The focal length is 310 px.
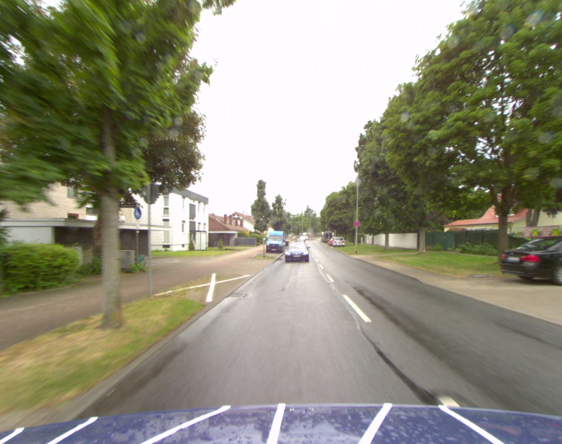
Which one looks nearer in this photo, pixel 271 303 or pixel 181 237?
pixel 271 303

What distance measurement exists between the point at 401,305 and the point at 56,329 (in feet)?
25.0

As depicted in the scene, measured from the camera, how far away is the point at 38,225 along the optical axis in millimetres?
15823

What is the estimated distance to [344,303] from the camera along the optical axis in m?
8.44

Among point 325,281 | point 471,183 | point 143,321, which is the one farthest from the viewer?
point 325,281

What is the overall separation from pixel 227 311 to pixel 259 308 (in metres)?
0.85

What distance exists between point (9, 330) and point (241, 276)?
985cm

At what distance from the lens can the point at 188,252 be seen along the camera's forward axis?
31624 millimetres

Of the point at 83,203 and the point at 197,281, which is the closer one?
the point at 83,203

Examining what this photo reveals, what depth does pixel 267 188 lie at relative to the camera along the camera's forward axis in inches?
1119

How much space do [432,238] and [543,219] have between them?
63.9 feet

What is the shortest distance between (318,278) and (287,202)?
29.5 meters

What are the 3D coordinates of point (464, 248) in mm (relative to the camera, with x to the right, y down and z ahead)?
(14642, 2118, 24896)

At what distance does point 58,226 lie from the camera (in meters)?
15.7

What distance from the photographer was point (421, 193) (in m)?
17.2

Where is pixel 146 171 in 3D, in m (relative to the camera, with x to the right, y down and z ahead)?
(-5.84, -2.13, 13.84)

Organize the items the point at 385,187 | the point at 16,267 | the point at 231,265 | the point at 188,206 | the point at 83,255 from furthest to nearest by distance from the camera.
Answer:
1. the point at 188,206
2. the point at 385,187
3. the point at 231,265
4. the point at 83,255
5. the point at 16,267

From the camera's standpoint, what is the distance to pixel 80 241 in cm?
1796

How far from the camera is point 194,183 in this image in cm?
1800

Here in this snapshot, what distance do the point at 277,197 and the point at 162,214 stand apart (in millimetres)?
15952

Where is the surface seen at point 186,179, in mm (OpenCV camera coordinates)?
(-5383, -2366, 18035)

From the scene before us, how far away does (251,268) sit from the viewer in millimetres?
19029

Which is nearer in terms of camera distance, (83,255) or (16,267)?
(16,267)
